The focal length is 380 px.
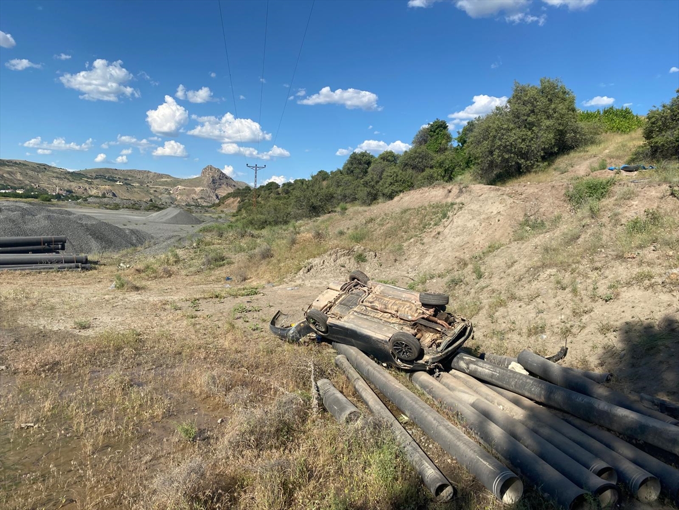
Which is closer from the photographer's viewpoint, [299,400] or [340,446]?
[340,446]

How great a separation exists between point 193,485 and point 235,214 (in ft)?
195

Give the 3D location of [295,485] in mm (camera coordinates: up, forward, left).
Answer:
(-2271, 3783, 433)

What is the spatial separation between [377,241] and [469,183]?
6.74 meters

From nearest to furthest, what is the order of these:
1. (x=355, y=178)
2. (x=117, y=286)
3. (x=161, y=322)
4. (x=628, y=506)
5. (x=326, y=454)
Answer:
(x=628, y=506) < (x=326, y=454) < (x=161, y=322) < (x=117, y=286) < (x=355, y=178)

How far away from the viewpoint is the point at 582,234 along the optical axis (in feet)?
32.0

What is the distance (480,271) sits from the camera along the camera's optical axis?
1098 cm

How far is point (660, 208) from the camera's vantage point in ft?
29.9

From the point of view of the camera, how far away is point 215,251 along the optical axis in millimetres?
19641

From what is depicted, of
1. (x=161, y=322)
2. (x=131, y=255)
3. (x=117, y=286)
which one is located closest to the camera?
(x=161, y=322)

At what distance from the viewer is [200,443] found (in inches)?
182

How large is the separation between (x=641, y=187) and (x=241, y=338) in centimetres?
1105

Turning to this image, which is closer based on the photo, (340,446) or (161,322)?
(340,446)

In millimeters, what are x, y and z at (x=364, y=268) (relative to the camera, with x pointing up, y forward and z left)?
(-561, 15500, -995)

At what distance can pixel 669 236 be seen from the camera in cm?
788

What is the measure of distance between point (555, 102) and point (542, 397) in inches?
859

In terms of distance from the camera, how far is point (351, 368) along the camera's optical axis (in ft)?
21.0

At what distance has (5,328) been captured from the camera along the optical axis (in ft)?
29.0

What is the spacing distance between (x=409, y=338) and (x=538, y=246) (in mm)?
6786

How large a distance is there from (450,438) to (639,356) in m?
3.43

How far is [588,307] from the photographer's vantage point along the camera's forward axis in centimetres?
720

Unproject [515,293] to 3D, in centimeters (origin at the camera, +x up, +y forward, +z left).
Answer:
(-90, 886, -407)

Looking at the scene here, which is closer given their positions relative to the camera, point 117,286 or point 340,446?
point 340,446
